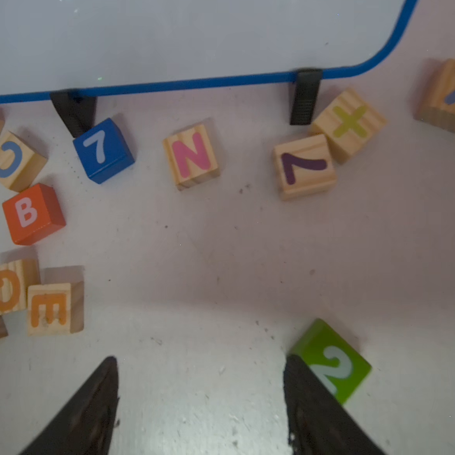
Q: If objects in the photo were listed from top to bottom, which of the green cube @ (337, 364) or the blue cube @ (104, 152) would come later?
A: the green cube
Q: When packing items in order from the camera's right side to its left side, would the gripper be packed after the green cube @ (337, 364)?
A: yes
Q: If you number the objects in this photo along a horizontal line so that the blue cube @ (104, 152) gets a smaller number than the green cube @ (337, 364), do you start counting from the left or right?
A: left
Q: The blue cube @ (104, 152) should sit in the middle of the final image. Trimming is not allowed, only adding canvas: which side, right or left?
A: left
